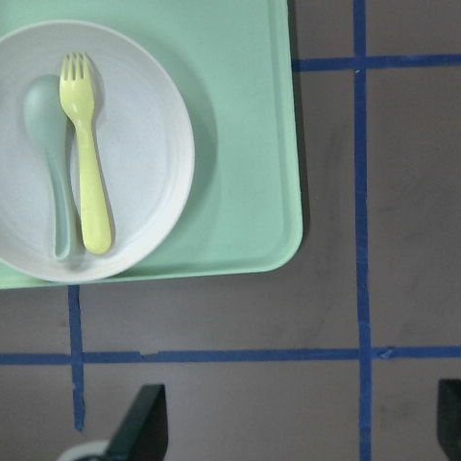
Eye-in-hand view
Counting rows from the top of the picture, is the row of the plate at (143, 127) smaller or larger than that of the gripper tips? Smaller
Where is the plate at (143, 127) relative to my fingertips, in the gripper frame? 0.113 metres to the left, 0.121 metres up and 0.214 metres forward
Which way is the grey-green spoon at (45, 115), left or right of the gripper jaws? Left
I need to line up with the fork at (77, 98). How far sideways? 0.161 metres to the left
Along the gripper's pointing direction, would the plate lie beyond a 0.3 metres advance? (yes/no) No
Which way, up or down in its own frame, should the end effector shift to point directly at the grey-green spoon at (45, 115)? Up
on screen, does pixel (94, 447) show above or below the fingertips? Below
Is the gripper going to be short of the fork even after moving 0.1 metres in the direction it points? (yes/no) Yes
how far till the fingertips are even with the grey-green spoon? 0.200 metres
